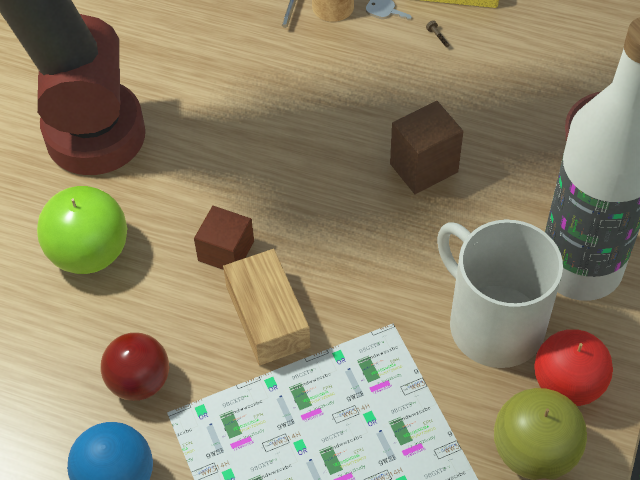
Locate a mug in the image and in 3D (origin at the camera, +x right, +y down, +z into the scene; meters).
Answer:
[502, 276], at (0.160, 0.032, 1.076)

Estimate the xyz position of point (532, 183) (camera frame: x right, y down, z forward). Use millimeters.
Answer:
(200, -53, 1156)

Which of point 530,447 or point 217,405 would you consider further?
point 217,405

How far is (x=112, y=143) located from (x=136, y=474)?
1.116 ft

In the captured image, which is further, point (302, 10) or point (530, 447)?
point (302, 10)

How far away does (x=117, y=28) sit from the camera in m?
1.275

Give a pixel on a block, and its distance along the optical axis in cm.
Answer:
(267, 306), 104.4 cm

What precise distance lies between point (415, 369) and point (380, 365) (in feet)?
0.099

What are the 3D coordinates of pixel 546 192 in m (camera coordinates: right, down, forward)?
(0.212, -0.044, 1.150)

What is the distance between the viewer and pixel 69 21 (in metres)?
1.043

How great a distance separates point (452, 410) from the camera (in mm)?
1028

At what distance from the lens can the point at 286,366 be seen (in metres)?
1.053

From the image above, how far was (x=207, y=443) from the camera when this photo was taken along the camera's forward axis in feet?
3.330

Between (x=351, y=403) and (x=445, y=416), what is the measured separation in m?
0.079

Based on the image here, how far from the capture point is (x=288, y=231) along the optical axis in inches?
44.52

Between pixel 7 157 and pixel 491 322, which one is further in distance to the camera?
pixel 7 157

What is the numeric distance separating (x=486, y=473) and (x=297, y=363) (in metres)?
0.185

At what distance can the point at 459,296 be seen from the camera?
1.007 m

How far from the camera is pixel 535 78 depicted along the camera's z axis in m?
1.228
